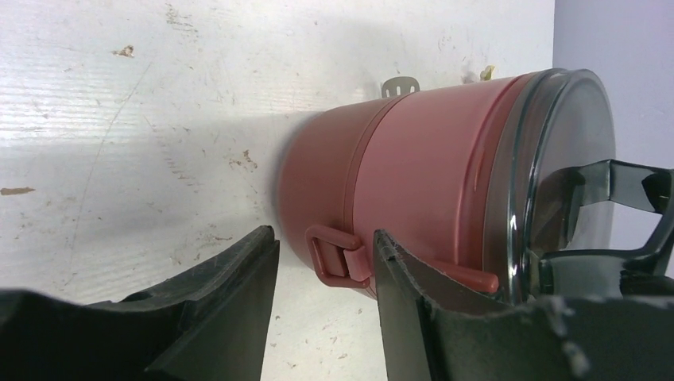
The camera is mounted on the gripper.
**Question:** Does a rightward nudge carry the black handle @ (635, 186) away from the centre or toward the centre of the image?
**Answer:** away from the centre

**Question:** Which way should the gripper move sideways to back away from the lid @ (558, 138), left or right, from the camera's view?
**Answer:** left

